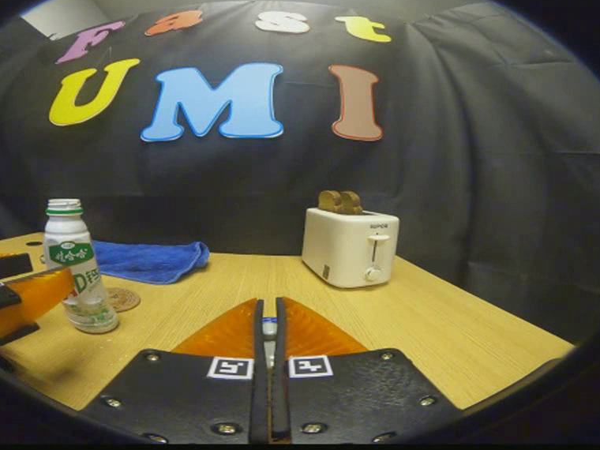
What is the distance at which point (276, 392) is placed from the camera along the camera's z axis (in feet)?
0.187

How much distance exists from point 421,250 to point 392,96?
0.534 metres

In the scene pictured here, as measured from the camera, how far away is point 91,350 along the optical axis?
134mm

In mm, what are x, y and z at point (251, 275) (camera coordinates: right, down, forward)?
(-95, 114, 465)

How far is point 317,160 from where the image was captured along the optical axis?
0.583 metres

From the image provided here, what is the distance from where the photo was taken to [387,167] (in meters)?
0.626

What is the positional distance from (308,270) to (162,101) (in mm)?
614

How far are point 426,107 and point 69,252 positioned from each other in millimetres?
900

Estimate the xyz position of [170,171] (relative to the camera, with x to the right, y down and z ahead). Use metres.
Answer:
(-0.314, -0.151, 0.512)

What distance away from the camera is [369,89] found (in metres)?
0.572

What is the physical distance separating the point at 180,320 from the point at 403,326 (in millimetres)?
318

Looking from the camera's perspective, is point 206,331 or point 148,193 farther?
point 148,193

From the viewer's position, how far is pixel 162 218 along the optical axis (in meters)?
0.533

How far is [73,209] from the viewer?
144mm

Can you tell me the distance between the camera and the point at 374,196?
2.079 ft

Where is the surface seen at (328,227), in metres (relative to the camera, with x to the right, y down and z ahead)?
(0.055, 0.006, 0.462)

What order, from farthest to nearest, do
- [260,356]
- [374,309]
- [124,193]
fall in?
1. [124,193]
2. [374,309]
3. [260,356]

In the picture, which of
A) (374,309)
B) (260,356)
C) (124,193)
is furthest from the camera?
(124,193)

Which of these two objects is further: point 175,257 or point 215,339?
point 175,257

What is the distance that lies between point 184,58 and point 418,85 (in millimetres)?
746

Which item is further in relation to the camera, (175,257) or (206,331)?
(175,257)

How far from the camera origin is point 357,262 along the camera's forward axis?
41.6cm

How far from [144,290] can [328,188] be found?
0.490 m
